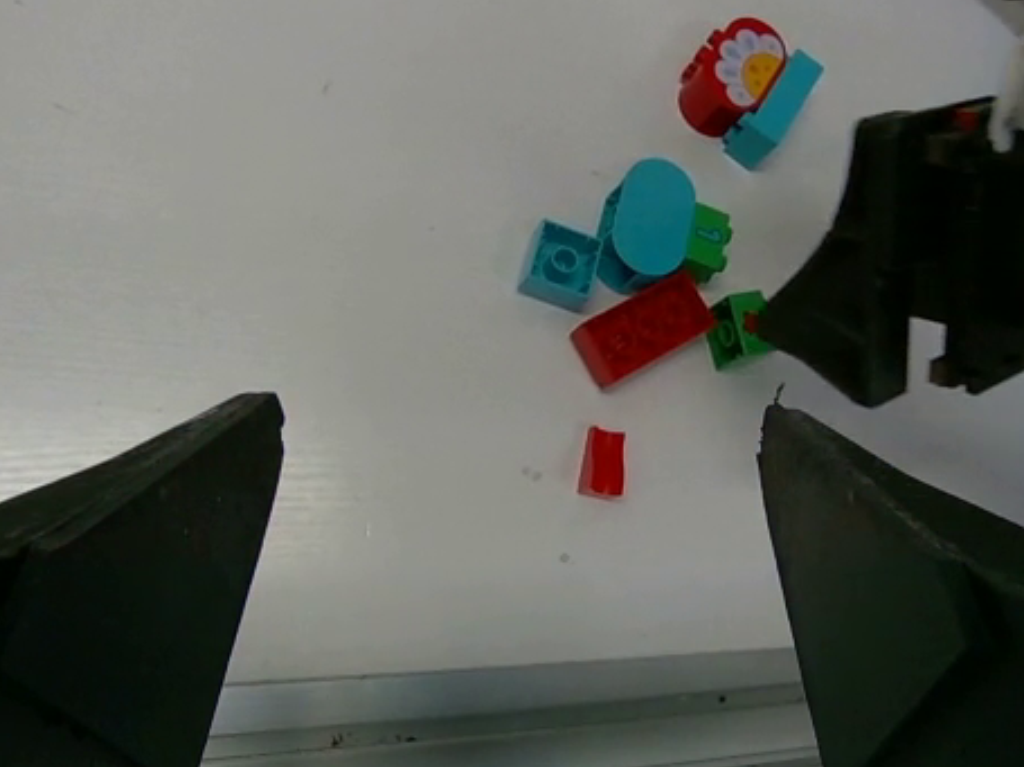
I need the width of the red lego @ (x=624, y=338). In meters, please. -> I'd estimate 0.032 m.
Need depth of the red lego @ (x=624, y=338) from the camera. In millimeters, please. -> Roughly 417 mm.
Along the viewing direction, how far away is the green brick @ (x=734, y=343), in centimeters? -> Roughly 43.2 cm.
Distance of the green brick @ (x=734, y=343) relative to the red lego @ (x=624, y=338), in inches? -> My estimate is 2.3 in.
